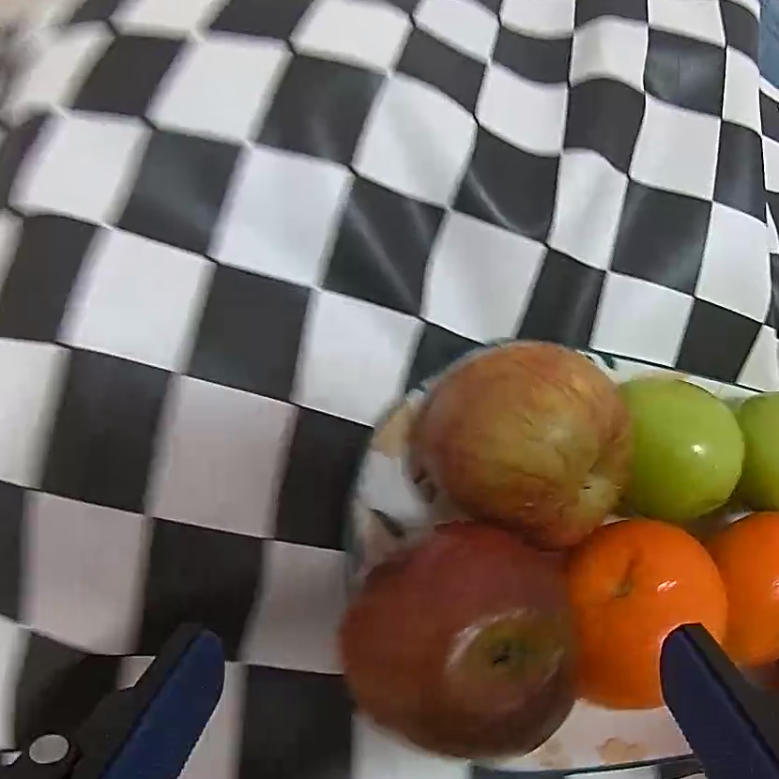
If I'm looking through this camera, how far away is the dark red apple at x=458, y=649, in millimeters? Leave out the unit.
127
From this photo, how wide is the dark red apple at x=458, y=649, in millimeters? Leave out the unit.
59
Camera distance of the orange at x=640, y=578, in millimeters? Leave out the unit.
169
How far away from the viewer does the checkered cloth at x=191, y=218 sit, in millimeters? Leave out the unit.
173
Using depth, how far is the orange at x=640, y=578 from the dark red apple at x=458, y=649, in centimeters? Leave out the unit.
7.2
